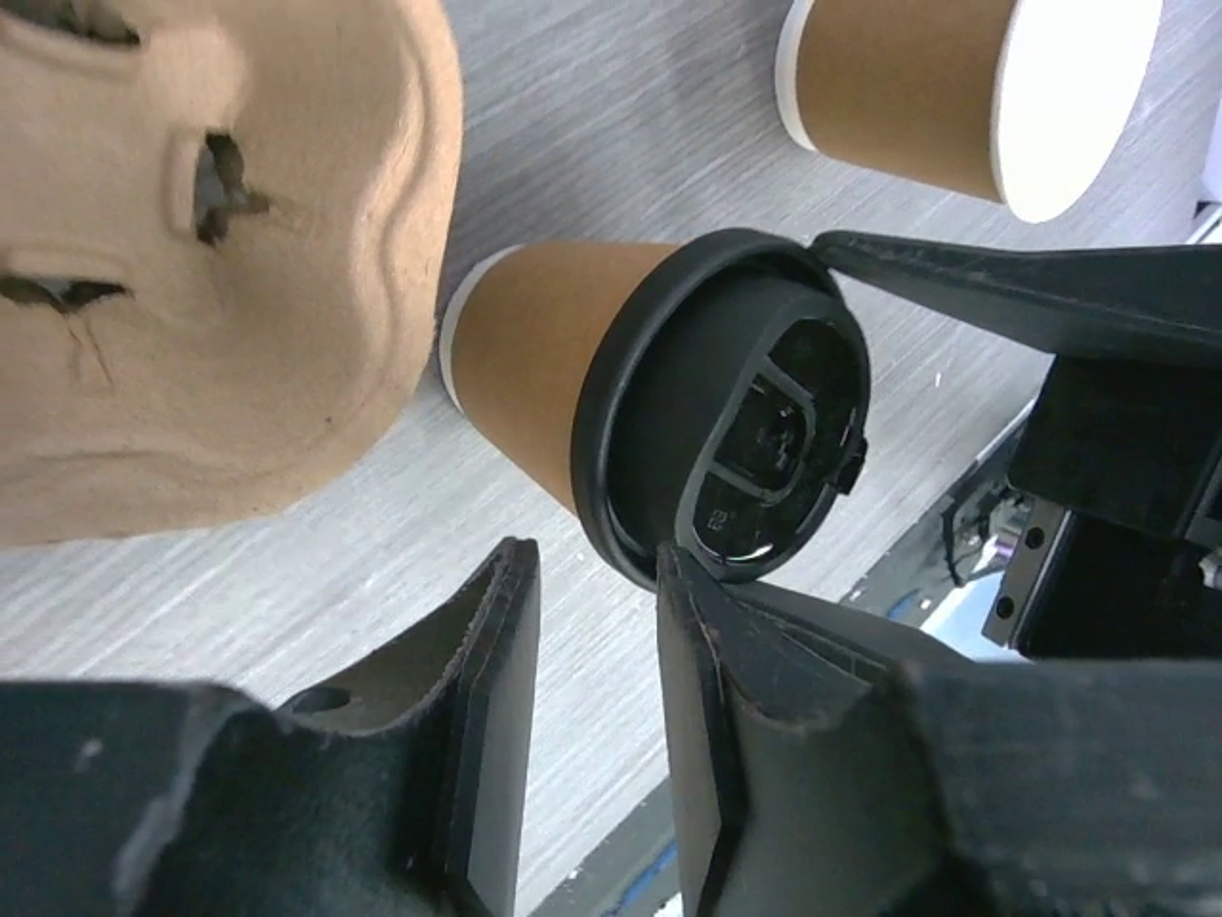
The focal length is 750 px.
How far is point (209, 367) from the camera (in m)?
0.148
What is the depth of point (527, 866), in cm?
35.1
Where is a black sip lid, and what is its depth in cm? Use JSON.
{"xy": [718, 428], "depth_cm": 14.3}
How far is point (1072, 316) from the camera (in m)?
0.150
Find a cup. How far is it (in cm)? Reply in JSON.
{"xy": [995, 100], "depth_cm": 19.8}
